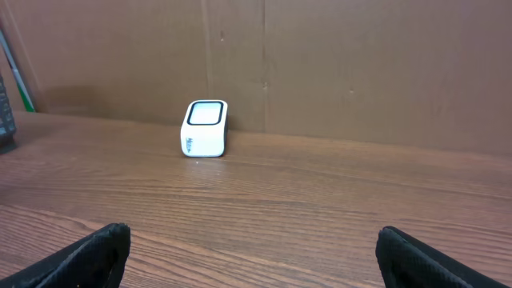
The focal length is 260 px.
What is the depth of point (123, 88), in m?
0.735
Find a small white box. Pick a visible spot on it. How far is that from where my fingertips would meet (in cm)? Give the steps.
Where the fingertips would meet: pixel (253, 238), depth ≈ 9.5 cm
Small white box: pixel (206, 129), depth ≈ 52.7 cm
Forward = object depth − fingertip depth = 52.7 − 9.5 = 43.2 cm
Right of the fingertips ≈ -9.6 cm
Down from the fingertips ≈ -6.3 cm
Total distance = √(forward² + right² + down²) = √(43.2² + (-9.6)² + (-6.3)²) = 44.7 cm
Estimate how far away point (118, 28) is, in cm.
66.6
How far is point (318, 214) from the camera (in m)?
0.380
